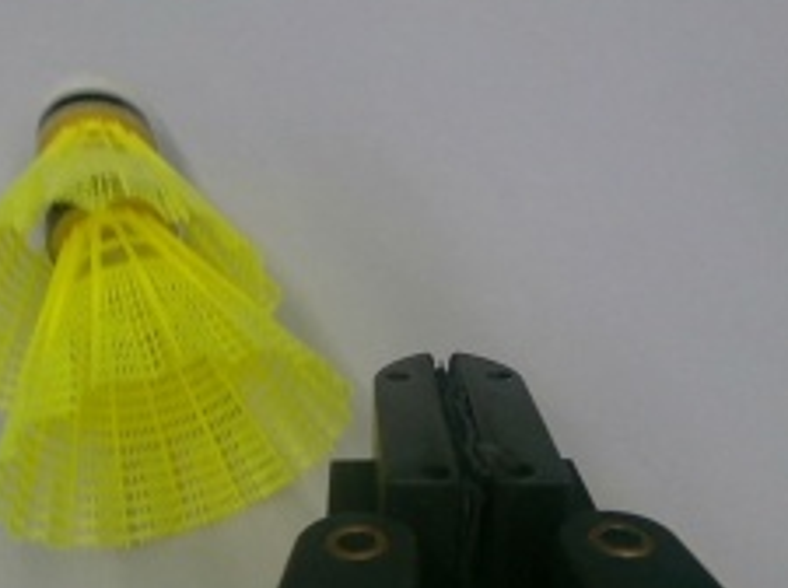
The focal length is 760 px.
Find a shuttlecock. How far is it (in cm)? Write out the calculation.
Position in the image: (96, 320)
Endpoints: (1, 203), (215, 519)
Span in pixels = sqrt((215 - 1)^2 + (519 - 203)^2) = 382 px
Actual span: about 7.7 cm
Depth = focal length * actual span / span in pixels = 760 * 7.7 / 382 = 15.3 cm
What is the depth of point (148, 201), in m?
0.147
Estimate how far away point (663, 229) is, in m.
0.212
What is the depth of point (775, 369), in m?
0.201
